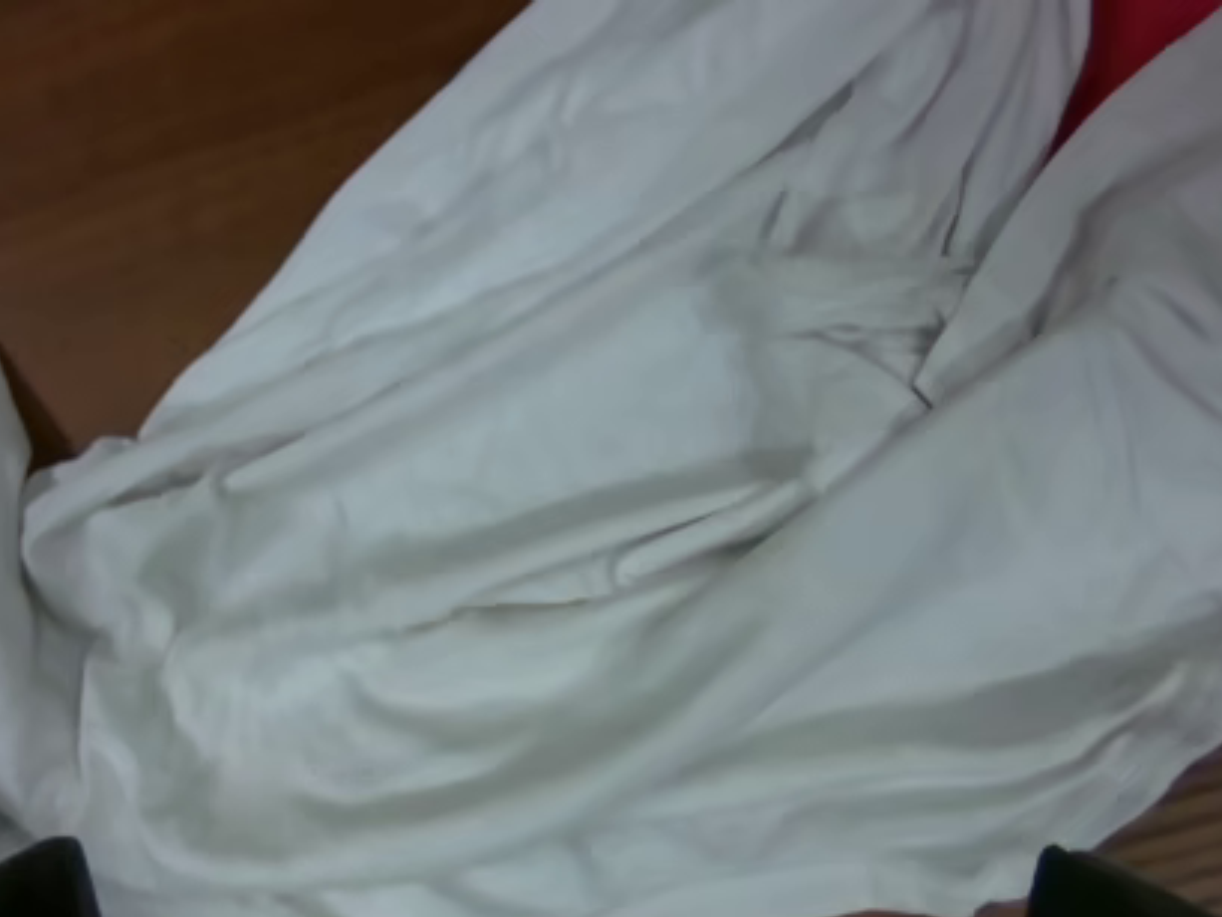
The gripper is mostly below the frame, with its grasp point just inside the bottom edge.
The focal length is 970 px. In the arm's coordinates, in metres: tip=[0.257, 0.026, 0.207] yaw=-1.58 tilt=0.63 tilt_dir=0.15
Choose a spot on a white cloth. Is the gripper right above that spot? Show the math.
White cloth: pixel (727, 524)
Going straight down, the gripper lands at: (660, 779)
Offset right in the picture ≈ 0.021 m
Offset up in the picture ≈ 0.080 m
Picture right, in the arm's axes = (cos(yaw), sin(yaw)) = (cos(-1.58), sin(-1.58)) = (-0.009, -1.000)
Picture up, in the arm's axes = (-sin(yaw), cos(yaw)) = (1.000, -0.009)
Move = offset right * picture right + offset up * picture up = 0.021 * (-0.009, -1.000) + 0.080 * (1.000, -0.009) = (0.080, -0.022) m
New position = tip + move = (0.257, 0.026) + (0.080, -0.022) = (0.337, 0.004) m
Length of the move = sqrt(0.080^2 + (-0.022)^2) = 0.083 m
Lined up (within 0.02 m)? 0.083 >= 0.02, so no
